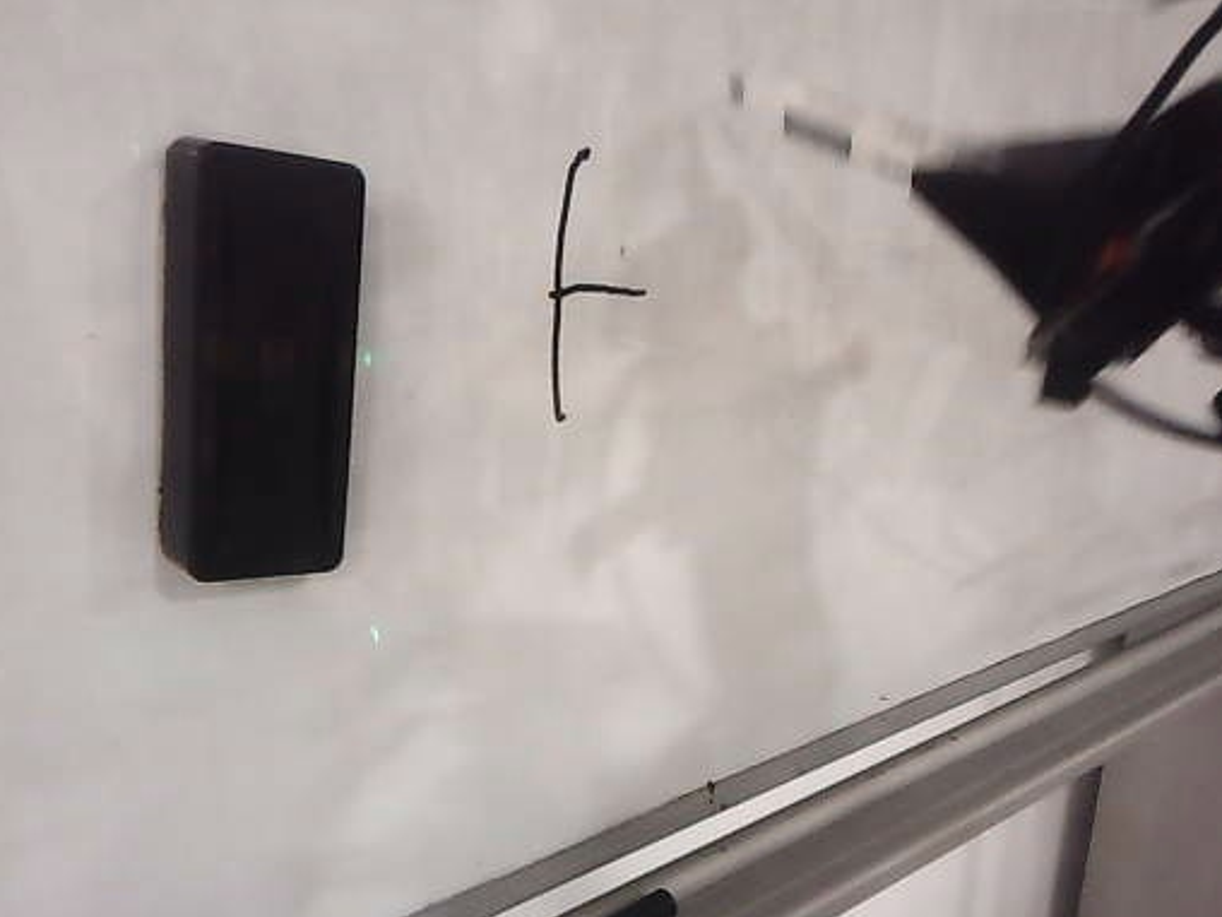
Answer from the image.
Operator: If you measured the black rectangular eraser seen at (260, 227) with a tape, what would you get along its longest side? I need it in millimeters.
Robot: 124 millimeters
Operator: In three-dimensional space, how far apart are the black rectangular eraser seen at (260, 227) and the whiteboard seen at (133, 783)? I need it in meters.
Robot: 0.184 meters
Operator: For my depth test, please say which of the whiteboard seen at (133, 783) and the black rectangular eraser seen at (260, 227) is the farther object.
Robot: the whiteboard
